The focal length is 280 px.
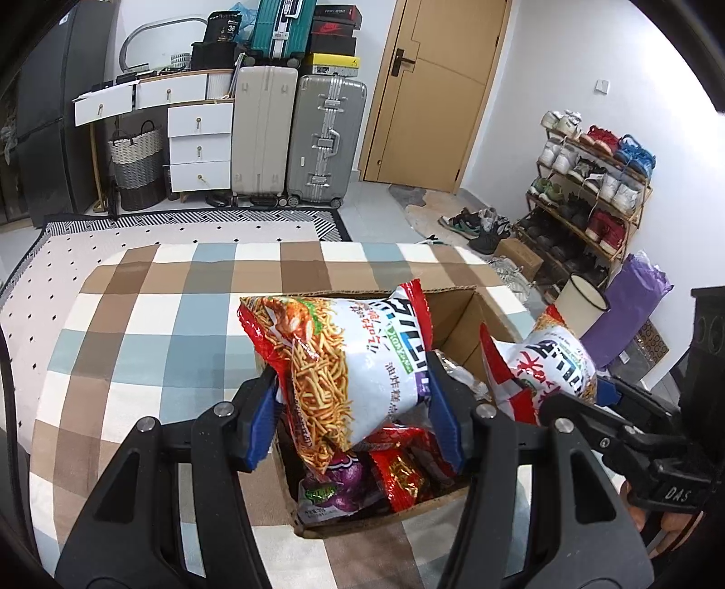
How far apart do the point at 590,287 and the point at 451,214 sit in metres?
1.64

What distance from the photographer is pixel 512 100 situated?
7.292ft

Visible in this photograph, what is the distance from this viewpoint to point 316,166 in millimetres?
1776

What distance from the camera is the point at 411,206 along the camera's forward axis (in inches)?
100.86

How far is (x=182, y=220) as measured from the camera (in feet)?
5.19

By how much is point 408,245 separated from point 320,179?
1439 millimetres

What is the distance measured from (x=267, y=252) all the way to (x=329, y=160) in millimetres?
1484

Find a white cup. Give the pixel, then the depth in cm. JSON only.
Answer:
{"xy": [582, 308], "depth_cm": 114.1}

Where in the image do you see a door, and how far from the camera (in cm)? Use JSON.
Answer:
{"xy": [435, 91], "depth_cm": 243.4}

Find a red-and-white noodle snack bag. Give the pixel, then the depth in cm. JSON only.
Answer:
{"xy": [345, 363], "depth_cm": 9.4}

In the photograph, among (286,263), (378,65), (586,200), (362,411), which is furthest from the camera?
(378,65)

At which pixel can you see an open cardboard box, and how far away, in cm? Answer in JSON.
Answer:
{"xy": [458, 317], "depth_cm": 34.3}

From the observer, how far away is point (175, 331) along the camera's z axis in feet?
1.09

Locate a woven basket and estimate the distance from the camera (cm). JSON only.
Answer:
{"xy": [136, 163], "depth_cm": 141.5}

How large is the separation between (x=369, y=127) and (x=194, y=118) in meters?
1.87

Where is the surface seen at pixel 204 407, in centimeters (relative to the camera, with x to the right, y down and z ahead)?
(-17.5, 14.3, 26.8)

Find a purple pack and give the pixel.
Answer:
[335, 487]

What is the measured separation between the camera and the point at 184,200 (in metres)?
1.79

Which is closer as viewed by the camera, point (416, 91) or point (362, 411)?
point (362, 411)

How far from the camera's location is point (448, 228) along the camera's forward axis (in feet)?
7.62

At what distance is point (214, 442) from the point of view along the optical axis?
2.33 inches

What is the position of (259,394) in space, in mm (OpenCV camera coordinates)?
(-33, 38, 86)

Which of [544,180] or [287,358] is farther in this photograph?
[544,180]
